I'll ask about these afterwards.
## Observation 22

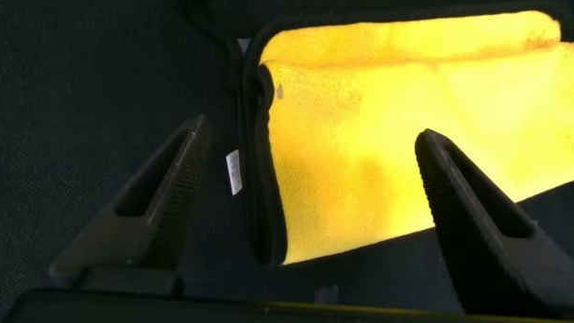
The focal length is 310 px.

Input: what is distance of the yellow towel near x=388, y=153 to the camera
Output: 194 millimeters
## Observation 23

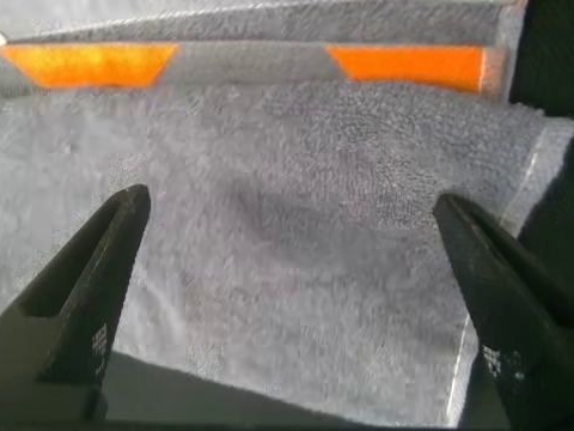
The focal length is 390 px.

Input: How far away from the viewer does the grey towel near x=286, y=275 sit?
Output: 175 millimeters
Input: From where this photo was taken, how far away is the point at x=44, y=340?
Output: 68 millimeters
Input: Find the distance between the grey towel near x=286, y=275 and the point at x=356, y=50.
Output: 96 millimeters
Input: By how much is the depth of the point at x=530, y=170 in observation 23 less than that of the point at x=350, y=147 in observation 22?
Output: 60 millimeters
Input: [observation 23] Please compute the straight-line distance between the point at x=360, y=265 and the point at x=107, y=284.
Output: 101 millimeters
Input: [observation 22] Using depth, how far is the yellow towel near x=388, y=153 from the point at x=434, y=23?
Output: 112 millimeters
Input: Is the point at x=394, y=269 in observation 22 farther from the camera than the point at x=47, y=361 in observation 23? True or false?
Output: True
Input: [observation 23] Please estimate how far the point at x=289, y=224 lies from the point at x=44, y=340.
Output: 106 millimeters
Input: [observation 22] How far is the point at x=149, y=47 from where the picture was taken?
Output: 169 millimeters
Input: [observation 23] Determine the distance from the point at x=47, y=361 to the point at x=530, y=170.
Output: 140 millimeters
